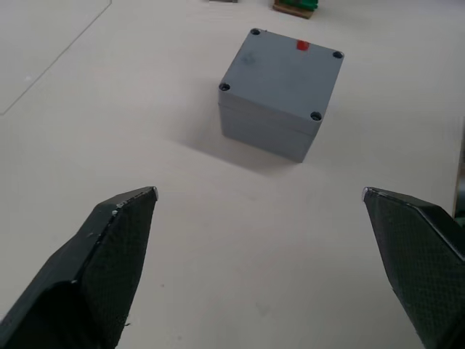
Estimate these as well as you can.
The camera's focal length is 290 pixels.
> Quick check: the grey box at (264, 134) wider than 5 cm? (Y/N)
Y
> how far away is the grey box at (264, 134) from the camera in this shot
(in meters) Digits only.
0.22
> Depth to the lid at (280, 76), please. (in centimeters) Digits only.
20
